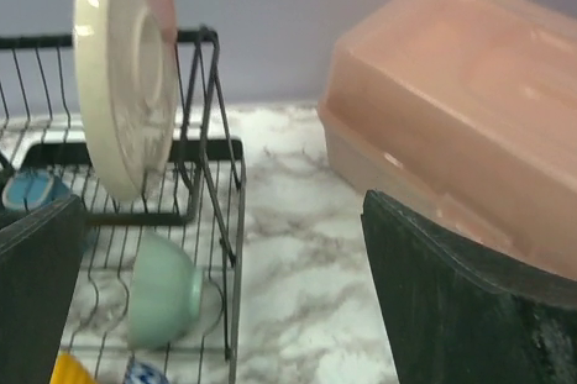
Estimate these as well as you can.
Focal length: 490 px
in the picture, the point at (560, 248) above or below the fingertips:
below
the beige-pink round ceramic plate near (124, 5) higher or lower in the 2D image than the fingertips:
higher
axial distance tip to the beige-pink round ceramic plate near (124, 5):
7.2 inches
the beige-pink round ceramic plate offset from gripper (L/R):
left 2.6 inches
